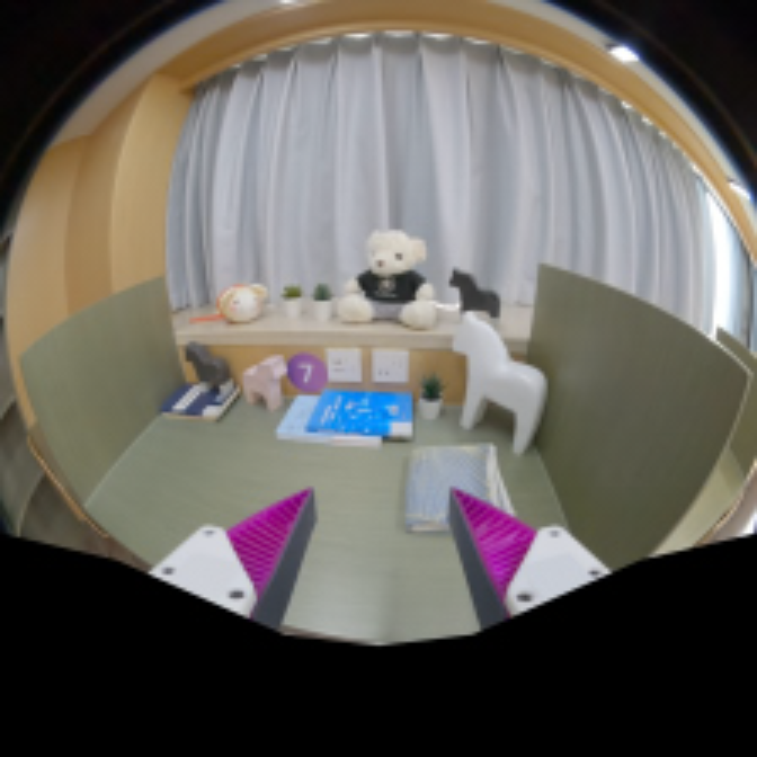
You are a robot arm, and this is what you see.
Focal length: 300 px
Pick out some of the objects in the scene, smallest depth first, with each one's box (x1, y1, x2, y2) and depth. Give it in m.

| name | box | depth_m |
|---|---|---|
| folded checkered cloth | [406, 443, 514, 531] | 0.535 |
| white horse figurine | [453, 311, 547, 456] | 0.578 |
| blue book | [308, 389, 412, 439] | 0.711 |
| pink animal figurine | [243, 355, 287, 409] | 0.717 |
| small potted plant | [419, 372, 446, 419] | 0.718 |
| black horse figurine | [449, 270, 500, 318] | 0.721 |
| black horse figurine | [186, 341, 230, 389] | 0.726 |
| white teddy bear | [338, 230, 436, 331] | 0.732 |
| dark blue book | [159, 382, 240, 419] | 0.737 |
| white wall socket | [372, 348, 409, 382] | 0.742 |
| white wall socket | [328, 348, 362, 382] | 0.750 |
| white and orange plush toy | [189, 284, 267, 324] | 0.772 |
| purple number seven disc | [287, 351, 328, 392] | 0.775 |
| small potted plant | [311, 284, 331, 321] | 0.777 |
| small potted plant | [280, 284, 301, 318] | 0.826 |

